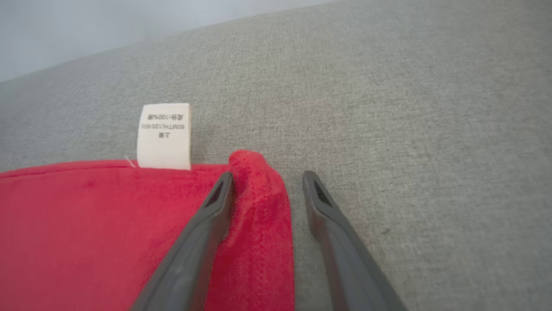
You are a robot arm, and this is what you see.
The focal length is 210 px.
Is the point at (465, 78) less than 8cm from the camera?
No
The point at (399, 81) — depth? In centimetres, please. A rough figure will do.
Roughly 11cm
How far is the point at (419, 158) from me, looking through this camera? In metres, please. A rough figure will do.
Roughly 0.09m
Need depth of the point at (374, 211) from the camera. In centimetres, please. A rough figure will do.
Roughly 8cm
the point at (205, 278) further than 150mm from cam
No
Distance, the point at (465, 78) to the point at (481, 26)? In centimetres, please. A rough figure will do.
Roughly 6cm
